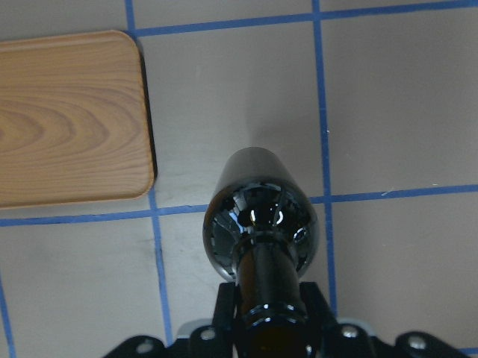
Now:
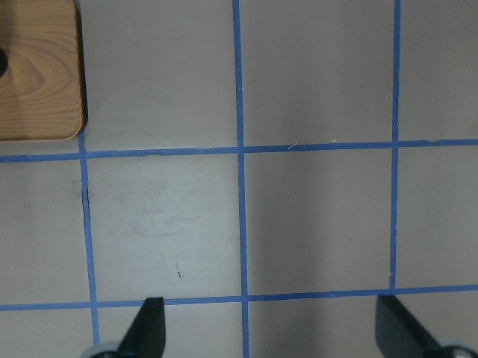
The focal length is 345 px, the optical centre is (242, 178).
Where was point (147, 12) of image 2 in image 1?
[218, 51]
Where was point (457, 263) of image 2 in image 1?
out of view
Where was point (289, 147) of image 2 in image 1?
[383, 194]
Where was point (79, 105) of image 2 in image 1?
[149, 159]
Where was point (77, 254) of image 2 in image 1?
[152, 316]
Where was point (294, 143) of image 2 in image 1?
[389, 189]
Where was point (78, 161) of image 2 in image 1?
[149, 219]
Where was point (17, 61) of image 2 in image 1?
[78, 114]
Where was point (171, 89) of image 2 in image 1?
[248, 135]
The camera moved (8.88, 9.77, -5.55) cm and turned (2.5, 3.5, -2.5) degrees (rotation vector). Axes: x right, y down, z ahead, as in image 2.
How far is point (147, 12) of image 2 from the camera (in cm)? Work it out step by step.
Match in image 1: (218, 51)
Lens distortion: small
Corrected for the turn = (218, 51) rotated by (-2.5, -3.5, 2.5) degrees = (202, 66)
Parallax in x = 202 - 147 = 55 px
Pixels from centre = 202 - 242 = -40 px
Depth = (focal length × move right - pixels from centre × move ahead) / parallax = (345 × 8.88 - (-40) × (-5.55)) / 55 = (3063.6 - 222) / 55 = 2841.6 / 55 = 51.7 cm
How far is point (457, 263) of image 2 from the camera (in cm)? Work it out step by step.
Match in image 1: out of view, so can't triangulate
Depth by eye ≈ 56.0 cm
